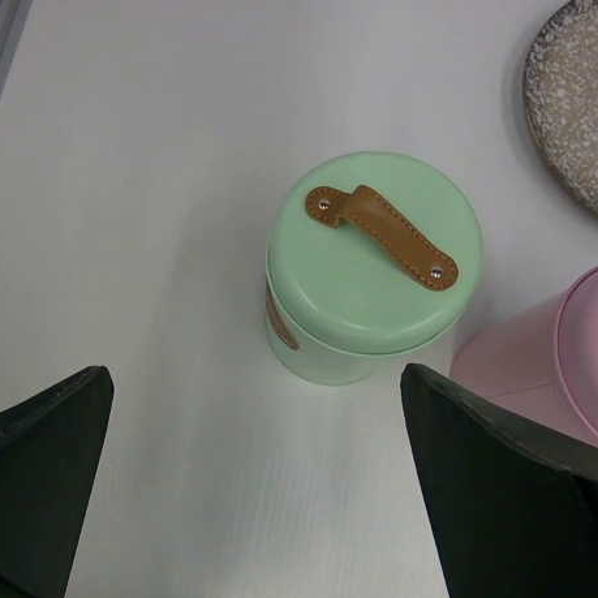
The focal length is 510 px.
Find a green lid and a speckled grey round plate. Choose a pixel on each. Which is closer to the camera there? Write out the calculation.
Green lid: pixel (336, 280), depth ~ 24.4 cm
Speckled grey round plate: pixel (593, 61), depth ~ 45.3 cm
Depths: 24.4 < 45.3
Answer: green lid
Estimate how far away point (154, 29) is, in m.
0.48
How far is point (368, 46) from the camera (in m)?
0.47
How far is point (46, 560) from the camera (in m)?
0.10
